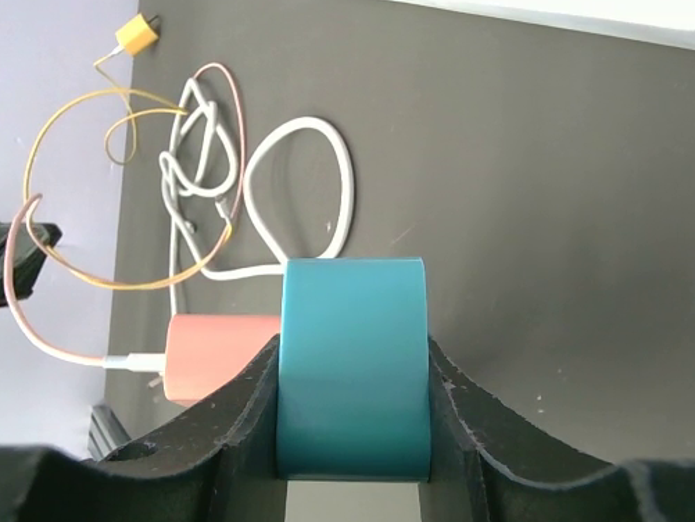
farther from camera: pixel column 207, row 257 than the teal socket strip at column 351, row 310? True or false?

true

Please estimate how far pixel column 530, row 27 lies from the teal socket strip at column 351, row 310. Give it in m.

0.180 meters

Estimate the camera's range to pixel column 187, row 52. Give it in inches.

24.1 inches

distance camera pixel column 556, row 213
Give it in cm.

21.5 centimeters

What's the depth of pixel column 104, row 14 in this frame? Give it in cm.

85.3 centimeters

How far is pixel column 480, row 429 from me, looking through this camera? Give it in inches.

3.4 inches

